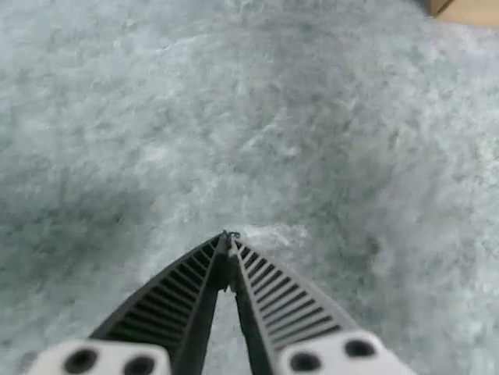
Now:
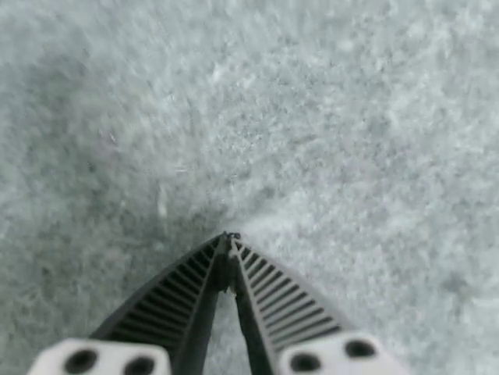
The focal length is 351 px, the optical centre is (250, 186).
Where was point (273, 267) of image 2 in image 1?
on the gripper
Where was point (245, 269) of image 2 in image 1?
on the gripper
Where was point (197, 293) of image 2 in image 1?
on the gripper
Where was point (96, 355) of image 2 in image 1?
on the gripper
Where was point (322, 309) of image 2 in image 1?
on the gripper
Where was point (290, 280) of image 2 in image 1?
on the gripper
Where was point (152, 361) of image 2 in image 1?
on the gripper
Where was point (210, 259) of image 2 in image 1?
on the gripper
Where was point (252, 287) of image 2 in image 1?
on the gripper
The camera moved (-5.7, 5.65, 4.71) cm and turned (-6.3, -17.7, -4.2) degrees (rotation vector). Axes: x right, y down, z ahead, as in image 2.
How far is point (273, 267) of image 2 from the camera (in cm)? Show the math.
Same point in image 1: it moves with the camera, so can't triangulate
Estimated depth ≈ 10.6 cm
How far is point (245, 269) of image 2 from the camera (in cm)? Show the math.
Same point in image 1: it moves with the camera, so can't triangulate
Estimated depth ≈ 10.7 cm
